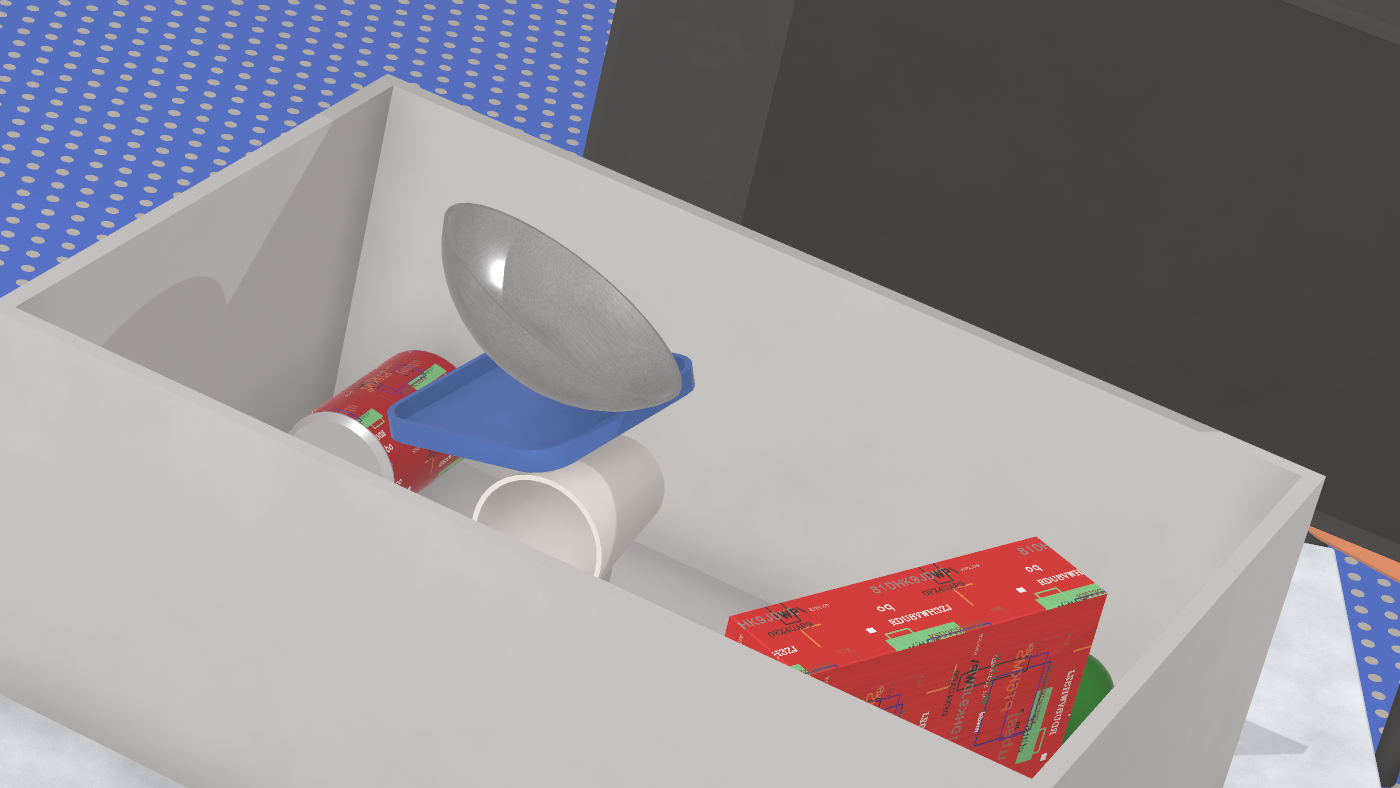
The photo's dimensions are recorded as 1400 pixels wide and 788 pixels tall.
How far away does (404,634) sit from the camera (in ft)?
6.90

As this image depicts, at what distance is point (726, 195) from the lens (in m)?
4.23

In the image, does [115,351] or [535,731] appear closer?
[535,731]

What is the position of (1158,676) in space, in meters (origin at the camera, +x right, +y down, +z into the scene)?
(0.227, 0.140, 2.097)

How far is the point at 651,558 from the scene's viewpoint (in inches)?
98.16

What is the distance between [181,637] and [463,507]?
355 mm

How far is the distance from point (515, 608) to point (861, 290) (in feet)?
1.28

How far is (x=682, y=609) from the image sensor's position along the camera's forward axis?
2.45 metres

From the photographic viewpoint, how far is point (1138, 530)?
7.700 feet

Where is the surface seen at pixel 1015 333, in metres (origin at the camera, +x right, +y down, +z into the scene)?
(0.187, -0.036, 2.506)

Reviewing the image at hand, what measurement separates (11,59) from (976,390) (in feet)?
8.62

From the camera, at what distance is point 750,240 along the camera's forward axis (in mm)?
2394

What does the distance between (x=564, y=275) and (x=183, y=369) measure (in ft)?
0.72

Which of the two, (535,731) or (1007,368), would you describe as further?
(1007,368)

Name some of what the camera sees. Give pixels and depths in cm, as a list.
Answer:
- cup (580, 505): 227.9 cm

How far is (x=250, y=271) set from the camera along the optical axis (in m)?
2.39

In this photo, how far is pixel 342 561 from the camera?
6.907 feet
